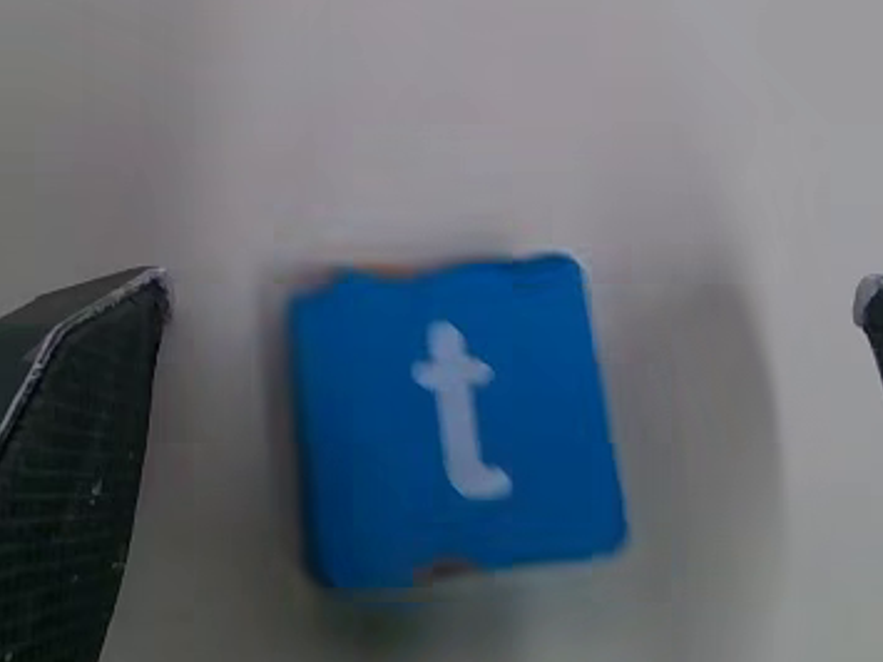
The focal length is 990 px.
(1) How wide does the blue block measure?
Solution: about 1.2 inches
